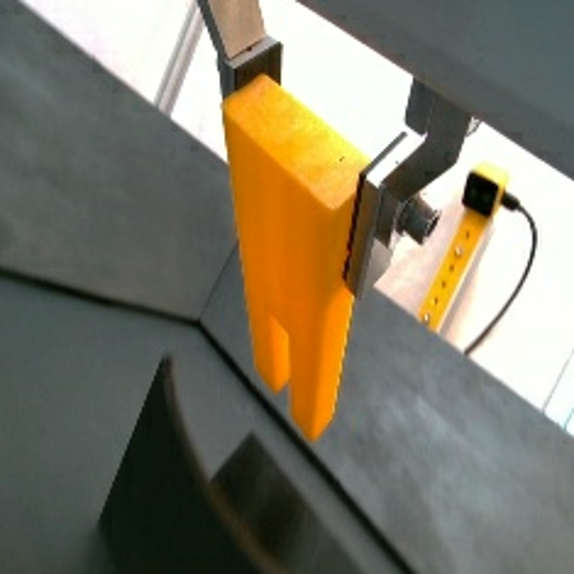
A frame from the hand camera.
[request] What's the z-distance of the spot at (23,6) from the camera, in inches?
[reply] 14.3 inches
[request] Ranking the spot at (516,350) and the spot at (128,230) by distance from the camera, which comes out farther?
[reply] the spot at (516,350)
[request] Please tell me the depth of the spot at (203,343) as seen from the camera. Answer in inches.
[reply] 18.6 inches
